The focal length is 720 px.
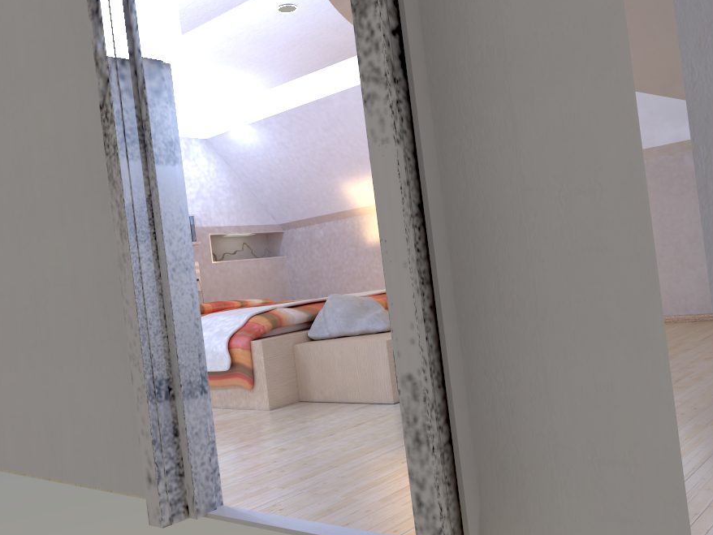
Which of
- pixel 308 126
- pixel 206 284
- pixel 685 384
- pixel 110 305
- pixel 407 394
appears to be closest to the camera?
pixel 407 394

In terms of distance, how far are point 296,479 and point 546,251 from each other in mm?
1291

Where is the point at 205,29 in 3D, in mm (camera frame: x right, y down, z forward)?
(-1008, -1584, 4823)

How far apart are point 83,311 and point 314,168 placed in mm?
4632

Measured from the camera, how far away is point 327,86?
6137 millimetres

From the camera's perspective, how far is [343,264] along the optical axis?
7.47 meters

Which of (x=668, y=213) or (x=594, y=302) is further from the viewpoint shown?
(x=668, y=213)

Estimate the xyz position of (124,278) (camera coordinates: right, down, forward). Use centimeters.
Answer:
(-65, 3, 203)

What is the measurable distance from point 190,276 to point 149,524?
27.8 inches

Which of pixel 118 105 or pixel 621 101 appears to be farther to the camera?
pixel 118 105

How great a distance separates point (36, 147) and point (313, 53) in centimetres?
324

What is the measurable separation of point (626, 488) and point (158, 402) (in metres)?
1.27

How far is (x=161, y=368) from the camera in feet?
6.68

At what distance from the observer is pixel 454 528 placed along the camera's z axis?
4.88ft

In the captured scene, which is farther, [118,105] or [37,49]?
[37,49]

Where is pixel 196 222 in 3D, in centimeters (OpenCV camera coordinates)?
(-158, -45, 715)

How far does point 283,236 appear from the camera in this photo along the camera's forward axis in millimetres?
8037

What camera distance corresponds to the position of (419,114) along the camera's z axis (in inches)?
58.7

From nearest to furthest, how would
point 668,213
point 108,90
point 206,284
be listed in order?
point 108,90 < point 668,213 < point 206,284

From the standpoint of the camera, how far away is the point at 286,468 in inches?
96.9

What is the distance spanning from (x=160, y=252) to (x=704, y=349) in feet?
10.2

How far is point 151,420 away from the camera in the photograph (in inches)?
78.8

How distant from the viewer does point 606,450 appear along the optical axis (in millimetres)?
1321
